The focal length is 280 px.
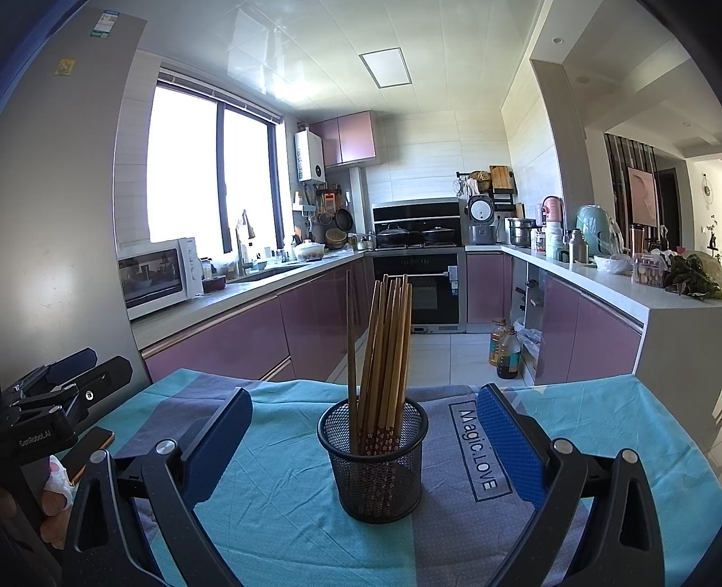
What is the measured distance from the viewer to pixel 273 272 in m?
1.737

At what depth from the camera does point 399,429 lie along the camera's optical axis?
0.220 meters

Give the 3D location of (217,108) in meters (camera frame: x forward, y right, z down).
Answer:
(1.385, -1.043, -1.469)

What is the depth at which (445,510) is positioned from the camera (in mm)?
195

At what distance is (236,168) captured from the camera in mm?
1741

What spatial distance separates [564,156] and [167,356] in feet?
7.051

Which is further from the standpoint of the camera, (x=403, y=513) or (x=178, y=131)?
(x=178, y=131)

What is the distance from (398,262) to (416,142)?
4.375 ft

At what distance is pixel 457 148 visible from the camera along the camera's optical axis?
2322mm

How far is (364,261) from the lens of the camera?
7.948ft

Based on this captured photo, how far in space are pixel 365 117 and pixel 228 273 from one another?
6.670 feet

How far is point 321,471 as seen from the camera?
264 mm

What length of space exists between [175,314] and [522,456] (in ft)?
3.039

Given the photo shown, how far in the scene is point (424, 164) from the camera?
2475 millimetres

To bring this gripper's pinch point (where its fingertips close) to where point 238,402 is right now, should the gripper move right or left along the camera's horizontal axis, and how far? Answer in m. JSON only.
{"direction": "left", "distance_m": 0.048}

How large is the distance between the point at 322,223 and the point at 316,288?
4.446 ft

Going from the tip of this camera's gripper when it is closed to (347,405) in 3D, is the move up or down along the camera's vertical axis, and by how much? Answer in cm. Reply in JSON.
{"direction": "down", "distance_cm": 4.5}

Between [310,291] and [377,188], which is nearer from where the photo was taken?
[310,291]

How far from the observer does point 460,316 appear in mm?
2318

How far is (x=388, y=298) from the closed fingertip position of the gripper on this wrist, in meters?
0.143

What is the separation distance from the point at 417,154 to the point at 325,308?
1.924m

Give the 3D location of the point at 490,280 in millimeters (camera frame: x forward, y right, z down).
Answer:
(2145, 1073, -270)

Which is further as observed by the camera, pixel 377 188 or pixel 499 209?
pixel 377 188

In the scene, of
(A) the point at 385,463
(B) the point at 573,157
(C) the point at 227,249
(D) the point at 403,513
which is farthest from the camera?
(C) the point at 227,249

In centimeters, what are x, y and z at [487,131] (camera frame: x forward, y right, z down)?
(216.1, 126.5, -184.1)

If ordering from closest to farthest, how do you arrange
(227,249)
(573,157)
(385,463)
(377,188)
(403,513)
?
(385,463) → (403,513) → (573,157) → (227,249) → (377,188)

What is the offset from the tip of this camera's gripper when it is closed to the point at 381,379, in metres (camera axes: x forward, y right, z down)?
(0.108, 0.015, 0.021)
